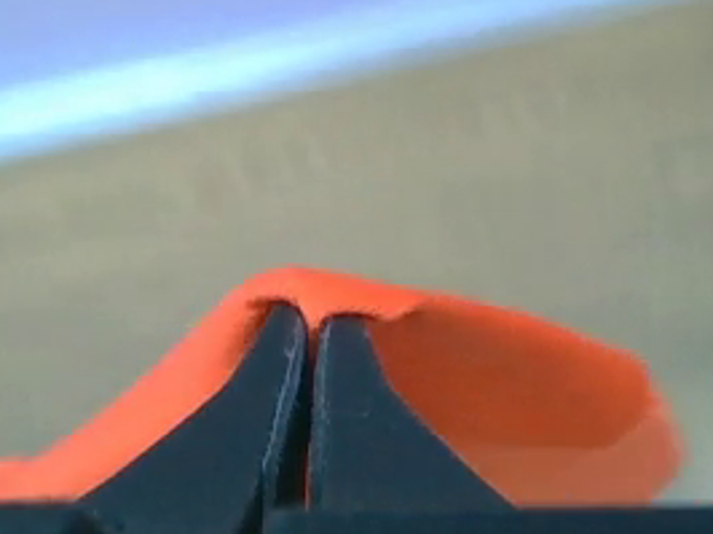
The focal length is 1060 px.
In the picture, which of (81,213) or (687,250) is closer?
(687,250)

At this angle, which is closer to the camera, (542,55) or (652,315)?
(652,315)

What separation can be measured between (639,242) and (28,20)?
0.396 m

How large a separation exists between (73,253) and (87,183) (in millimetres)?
50

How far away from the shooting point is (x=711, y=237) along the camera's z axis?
567 mm

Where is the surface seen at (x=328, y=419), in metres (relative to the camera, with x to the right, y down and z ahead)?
(-0.003, 0.014, 0.099)

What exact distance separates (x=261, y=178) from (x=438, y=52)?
0.137 m

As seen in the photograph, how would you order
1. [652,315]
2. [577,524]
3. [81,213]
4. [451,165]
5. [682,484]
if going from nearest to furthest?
[577,524]
[682,484]
[652,315]
[451,165]
[81,213]

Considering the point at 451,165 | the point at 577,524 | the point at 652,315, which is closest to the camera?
the point at 577,524

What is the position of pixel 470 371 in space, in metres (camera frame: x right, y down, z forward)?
(0.018, 0.016, 0.165)

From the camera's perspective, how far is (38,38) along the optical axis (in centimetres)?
66.9

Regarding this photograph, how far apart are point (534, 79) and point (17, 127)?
35.3cm

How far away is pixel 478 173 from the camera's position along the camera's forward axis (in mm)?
618

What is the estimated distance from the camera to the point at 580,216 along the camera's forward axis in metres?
0.591

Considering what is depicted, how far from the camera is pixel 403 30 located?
67.3 centimetres

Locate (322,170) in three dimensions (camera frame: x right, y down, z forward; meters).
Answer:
(-0.021, -0.060, 0.645)

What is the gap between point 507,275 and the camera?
587 millimetres

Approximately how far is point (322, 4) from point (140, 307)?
0.222 meters

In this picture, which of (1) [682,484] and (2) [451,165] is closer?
(1) [682,484]

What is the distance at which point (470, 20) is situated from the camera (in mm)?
664

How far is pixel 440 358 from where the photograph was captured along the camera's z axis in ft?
0.520

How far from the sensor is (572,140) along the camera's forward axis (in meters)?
0.612

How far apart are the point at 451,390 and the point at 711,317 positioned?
0.420 meters
